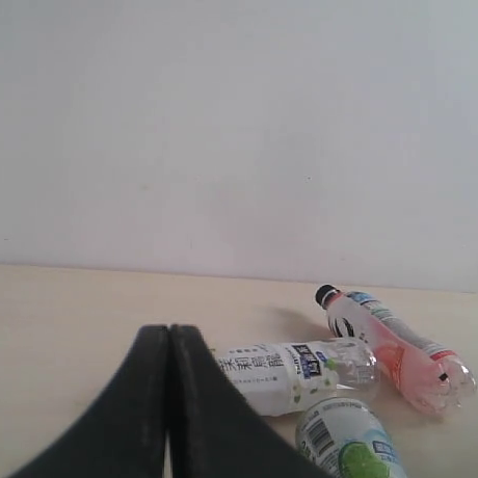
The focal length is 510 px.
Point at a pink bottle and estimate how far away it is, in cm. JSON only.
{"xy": [394, 348], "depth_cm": 52.2}
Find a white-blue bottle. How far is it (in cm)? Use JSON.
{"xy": [294, 375], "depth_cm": 45.5}
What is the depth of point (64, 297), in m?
0.622
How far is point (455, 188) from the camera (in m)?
0.785
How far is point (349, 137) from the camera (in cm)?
70.9
